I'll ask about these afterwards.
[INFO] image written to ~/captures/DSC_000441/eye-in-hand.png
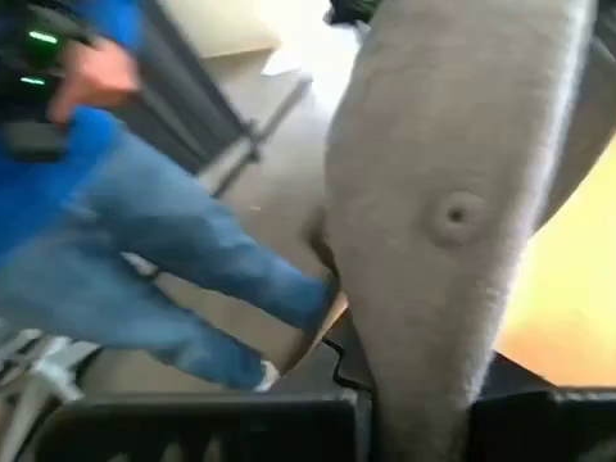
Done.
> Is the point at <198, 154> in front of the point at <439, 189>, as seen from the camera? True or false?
false
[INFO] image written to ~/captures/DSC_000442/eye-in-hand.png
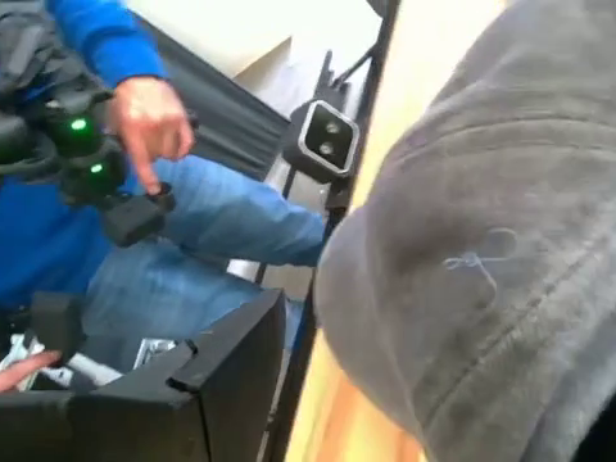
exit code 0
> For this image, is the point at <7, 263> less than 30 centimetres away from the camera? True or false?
false
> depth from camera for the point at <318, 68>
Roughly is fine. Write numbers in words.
two hundred forty-five centimetres
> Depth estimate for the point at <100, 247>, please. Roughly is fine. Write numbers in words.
sixty-six centimetres
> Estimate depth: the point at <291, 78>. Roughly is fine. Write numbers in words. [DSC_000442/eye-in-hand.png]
two hundred sixty-nine centimetres
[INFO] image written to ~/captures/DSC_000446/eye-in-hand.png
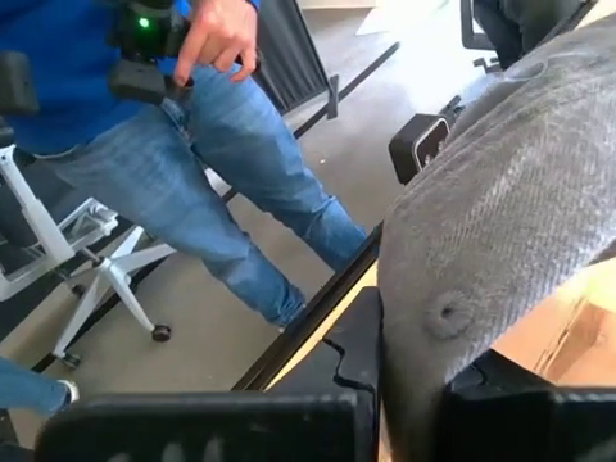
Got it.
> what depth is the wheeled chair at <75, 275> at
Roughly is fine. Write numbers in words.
two hundred centimetres
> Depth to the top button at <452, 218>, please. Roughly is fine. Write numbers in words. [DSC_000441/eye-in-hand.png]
seven centimetres
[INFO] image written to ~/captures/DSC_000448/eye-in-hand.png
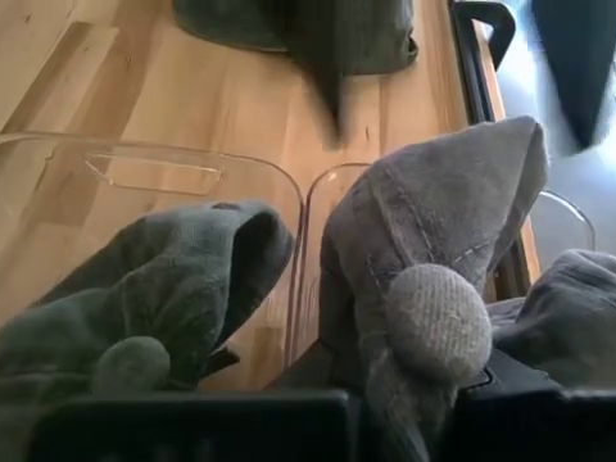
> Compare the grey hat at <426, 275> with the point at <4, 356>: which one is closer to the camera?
the grey hat at <426, 275>
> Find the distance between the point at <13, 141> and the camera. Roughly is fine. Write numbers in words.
thirty-five centimetres
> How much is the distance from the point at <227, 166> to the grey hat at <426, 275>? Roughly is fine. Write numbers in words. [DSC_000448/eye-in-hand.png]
thirty-one centimetres
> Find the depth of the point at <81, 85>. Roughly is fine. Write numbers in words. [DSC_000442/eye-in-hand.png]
forty-eight centimetres
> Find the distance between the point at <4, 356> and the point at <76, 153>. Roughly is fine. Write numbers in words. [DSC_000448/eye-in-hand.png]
twenty-eight centimetres
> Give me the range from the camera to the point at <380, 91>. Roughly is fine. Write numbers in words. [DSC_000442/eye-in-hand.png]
thirty-four centimetres
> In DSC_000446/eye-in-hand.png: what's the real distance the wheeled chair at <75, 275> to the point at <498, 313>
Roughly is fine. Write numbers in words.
two hundred twenty-three centimetres
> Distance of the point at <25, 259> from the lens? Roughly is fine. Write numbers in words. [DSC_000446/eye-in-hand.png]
one hundred forty centimetres
